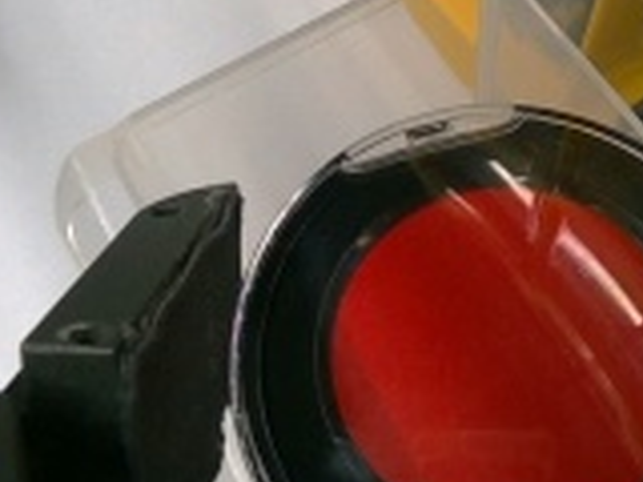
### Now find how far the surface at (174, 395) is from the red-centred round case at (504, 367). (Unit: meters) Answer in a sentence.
The distance separating the red-centred round case at (504, 367) and the surface at (174, 395) is roughly 0.031 meters.

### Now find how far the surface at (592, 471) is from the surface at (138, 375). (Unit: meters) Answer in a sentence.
The distance separating the surface at (138, 375) and the surface at (592, 471) is roughly 0.043 meters.

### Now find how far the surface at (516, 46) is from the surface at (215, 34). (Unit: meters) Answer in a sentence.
The distance separating the surface at (215, 34) and the surface at (516, 46) is roughly 0.130 meters.

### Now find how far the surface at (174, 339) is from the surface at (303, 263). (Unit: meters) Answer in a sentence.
The distance separating the surface at (303, 263) and the surface at (174, 339) is roughly 0.019 meters.

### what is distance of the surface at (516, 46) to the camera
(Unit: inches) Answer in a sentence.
Looking through the camera, the surface at (516, 46) is about 5.8 inches away.

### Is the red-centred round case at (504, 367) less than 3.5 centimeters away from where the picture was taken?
No.

